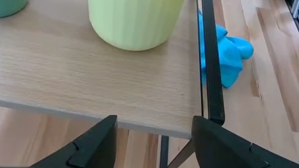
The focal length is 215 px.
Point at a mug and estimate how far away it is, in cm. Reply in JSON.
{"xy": [134, 4], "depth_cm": 15.5}
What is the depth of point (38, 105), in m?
0.163
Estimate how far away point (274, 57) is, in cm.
44.5
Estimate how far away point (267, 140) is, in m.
0.336
